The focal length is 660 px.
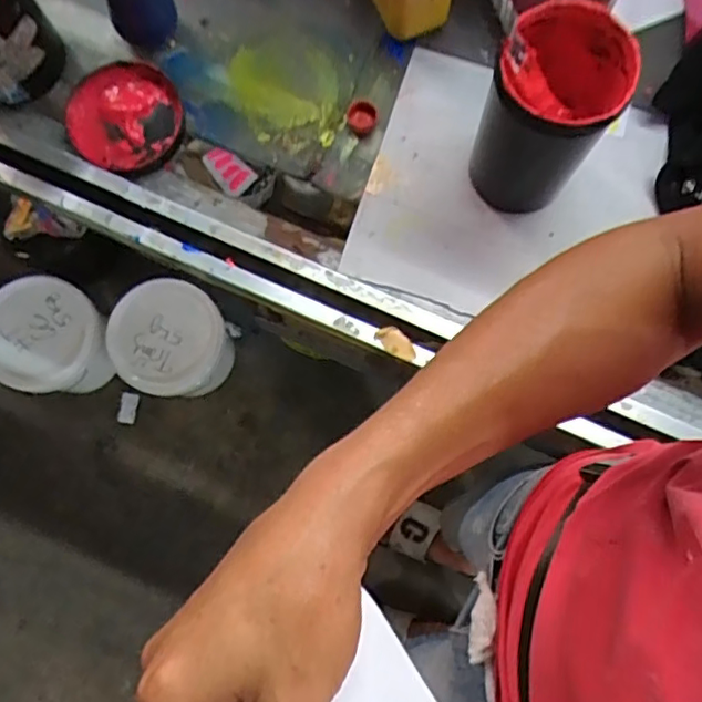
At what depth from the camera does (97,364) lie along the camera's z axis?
1201 mm

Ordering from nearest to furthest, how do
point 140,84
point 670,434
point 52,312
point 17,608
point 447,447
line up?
point 447,447 → point 670,434 → point 140,84 → point 52,312 → point 17,608

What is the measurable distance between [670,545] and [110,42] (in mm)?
640

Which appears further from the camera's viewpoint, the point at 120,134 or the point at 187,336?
the point at 187,336

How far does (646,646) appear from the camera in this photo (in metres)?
0.325

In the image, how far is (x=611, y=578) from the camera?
1.213ft

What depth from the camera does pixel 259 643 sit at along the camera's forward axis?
0.759 ft

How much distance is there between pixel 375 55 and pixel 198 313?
2.188 feet

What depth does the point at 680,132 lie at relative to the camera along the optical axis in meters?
0.611

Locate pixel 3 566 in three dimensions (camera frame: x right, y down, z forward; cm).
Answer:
(-67.7, 42.0, 128.7)

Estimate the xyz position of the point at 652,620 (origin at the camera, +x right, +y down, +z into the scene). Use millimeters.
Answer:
(153, 137, 334)

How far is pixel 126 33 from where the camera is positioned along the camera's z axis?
0.613m

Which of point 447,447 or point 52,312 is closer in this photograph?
point 447,447

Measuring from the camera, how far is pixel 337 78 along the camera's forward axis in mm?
630

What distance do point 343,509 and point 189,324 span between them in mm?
979

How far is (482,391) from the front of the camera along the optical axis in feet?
0.959

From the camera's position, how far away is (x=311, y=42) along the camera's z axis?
0.639 metres

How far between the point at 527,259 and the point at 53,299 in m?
0.877

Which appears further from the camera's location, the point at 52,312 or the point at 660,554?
the point at 52,312

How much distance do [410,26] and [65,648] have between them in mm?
1249

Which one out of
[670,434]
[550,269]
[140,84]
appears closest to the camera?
[550,269]

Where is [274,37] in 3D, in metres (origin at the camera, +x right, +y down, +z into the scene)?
(-0.075, -0.305, 0.641)

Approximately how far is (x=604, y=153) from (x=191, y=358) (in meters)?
0.812
